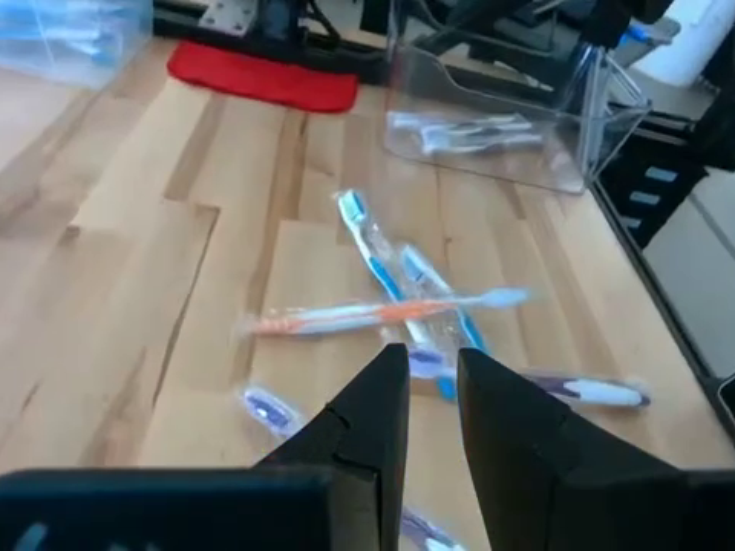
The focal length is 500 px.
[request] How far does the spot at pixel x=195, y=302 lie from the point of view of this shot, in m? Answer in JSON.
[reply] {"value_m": 0.31}
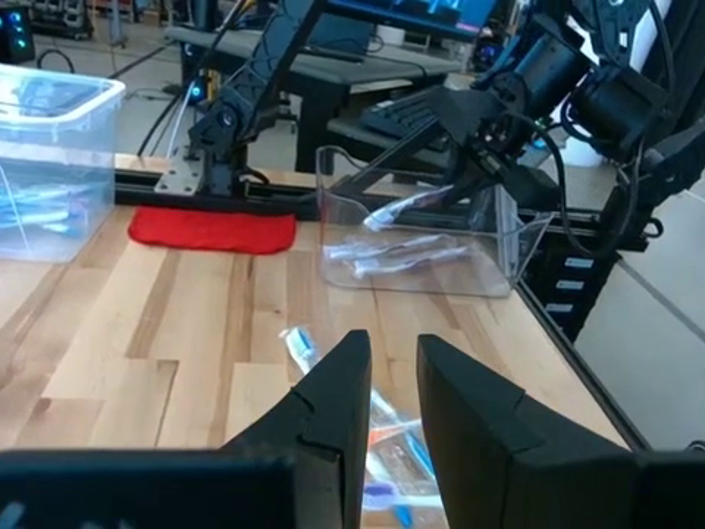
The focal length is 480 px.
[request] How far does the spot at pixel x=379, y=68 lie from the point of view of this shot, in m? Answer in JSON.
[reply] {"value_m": 0.98}
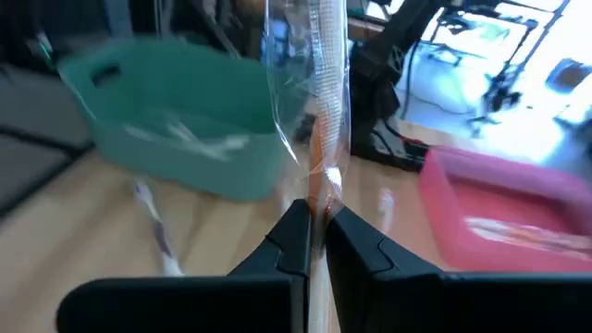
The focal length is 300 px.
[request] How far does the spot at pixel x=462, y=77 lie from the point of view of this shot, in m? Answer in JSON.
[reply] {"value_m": 3.55}
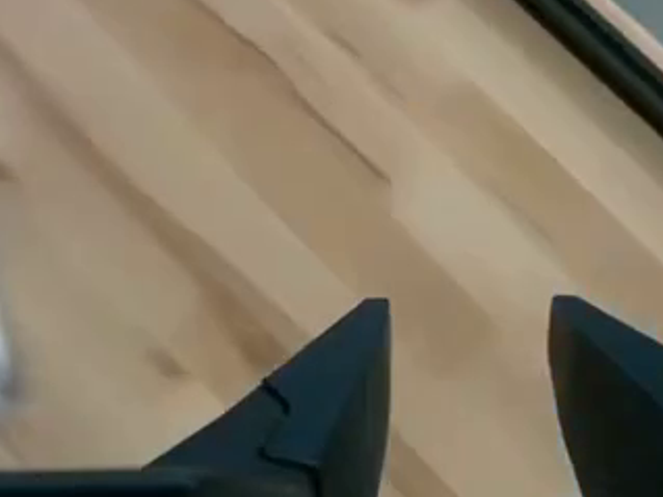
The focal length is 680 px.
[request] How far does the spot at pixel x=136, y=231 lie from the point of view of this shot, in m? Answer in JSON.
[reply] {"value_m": 0.38}
